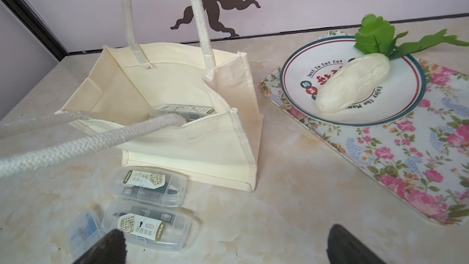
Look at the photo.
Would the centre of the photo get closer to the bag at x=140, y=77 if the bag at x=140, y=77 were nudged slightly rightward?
Yes.
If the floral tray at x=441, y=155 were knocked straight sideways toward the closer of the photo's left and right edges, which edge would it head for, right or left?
Right.
